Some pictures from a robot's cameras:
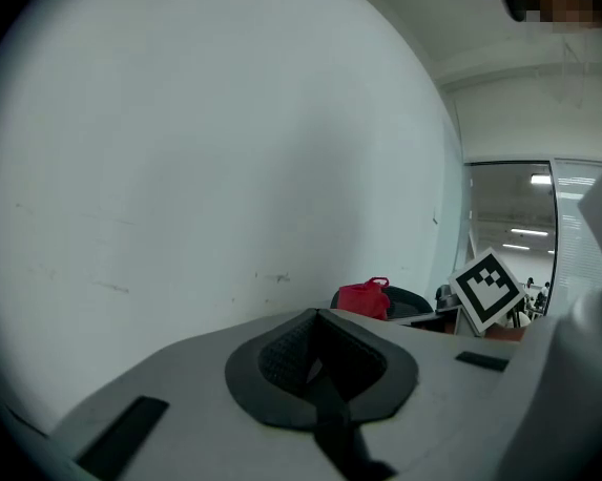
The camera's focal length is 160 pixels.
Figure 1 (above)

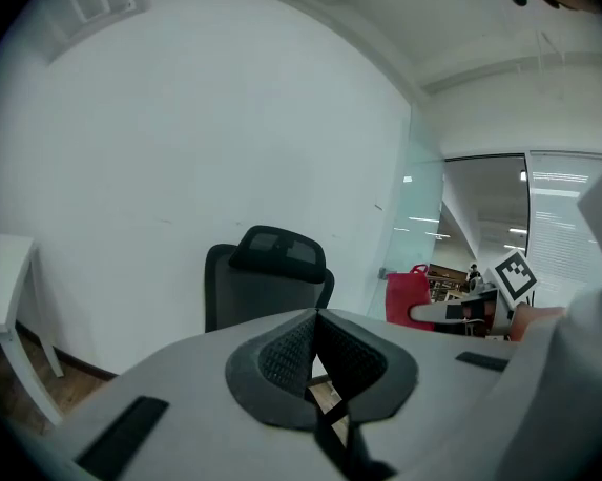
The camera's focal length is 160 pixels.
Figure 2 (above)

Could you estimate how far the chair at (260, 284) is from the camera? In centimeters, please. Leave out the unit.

60

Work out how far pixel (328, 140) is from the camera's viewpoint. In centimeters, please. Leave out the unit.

74

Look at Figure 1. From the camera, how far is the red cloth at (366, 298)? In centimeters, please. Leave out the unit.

19

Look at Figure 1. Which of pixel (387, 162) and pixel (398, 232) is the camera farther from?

pixel (398, 232)

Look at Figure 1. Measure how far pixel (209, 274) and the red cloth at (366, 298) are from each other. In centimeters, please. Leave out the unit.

23

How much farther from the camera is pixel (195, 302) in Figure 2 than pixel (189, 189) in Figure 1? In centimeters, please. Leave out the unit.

37

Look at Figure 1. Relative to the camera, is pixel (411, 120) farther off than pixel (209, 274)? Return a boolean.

True

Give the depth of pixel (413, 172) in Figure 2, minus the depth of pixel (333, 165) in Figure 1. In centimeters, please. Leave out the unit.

73

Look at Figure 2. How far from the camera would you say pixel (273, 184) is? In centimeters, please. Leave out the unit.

67

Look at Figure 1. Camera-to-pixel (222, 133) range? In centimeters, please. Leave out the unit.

22

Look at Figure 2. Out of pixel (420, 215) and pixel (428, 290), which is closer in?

pixel (428, 290)

